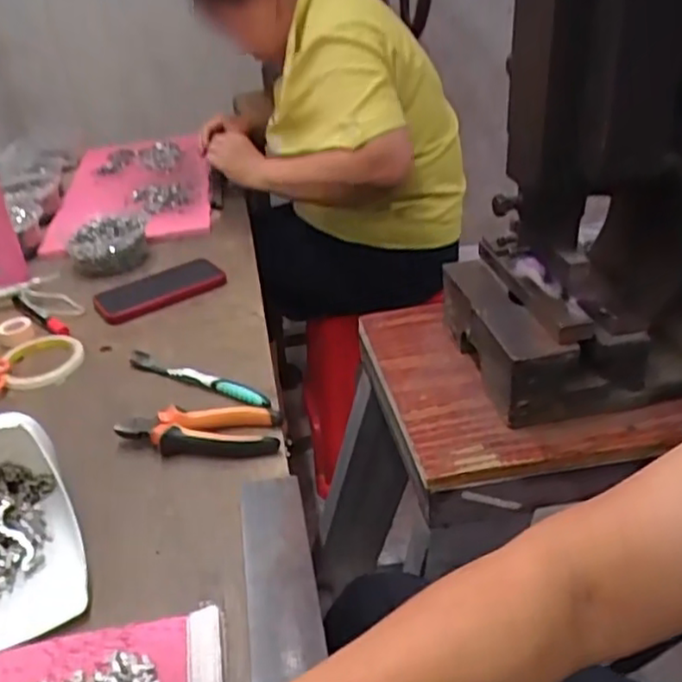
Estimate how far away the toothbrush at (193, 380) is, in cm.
70.1
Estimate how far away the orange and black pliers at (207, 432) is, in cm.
61.8
